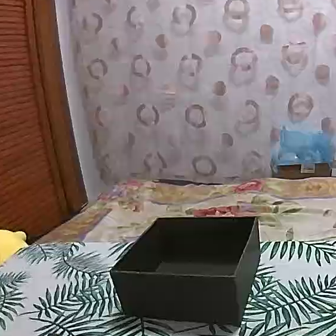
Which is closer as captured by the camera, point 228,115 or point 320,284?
point 320,284

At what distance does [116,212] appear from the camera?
1.425m

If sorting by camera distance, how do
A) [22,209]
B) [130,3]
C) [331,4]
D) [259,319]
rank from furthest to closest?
1. [130,3]
2. [331,4]
3. [22,209]
4. [259,319]

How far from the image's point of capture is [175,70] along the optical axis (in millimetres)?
2247

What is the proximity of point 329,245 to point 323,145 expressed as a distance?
1748 millimetres

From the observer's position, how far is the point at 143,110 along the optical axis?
7.801 feet

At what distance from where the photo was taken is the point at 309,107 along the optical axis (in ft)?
6.736

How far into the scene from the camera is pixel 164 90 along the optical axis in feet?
7.547

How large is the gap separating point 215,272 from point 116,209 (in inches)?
42.95

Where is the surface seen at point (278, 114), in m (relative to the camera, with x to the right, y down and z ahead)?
(0.650, -0.336, 2.122)

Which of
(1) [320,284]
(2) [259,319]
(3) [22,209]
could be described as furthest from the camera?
(3) [22,209]

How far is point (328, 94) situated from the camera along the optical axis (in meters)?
1.991

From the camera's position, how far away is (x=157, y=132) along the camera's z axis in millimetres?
2388

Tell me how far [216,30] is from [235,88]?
1.238 ft

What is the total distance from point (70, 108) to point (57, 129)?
41.74 inches

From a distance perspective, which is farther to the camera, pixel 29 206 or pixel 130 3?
pixel 130 3

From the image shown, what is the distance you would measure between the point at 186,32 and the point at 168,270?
6.510 ft

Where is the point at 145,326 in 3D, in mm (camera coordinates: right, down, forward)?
(-26, 156, 343)

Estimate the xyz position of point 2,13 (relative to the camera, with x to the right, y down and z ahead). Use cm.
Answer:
(-64.9, -61.8, 123.6)

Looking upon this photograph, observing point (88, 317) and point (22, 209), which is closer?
point (88, 317)

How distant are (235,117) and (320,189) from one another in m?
0.936

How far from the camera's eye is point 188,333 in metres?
0.319

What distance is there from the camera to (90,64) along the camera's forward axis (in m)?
2.414
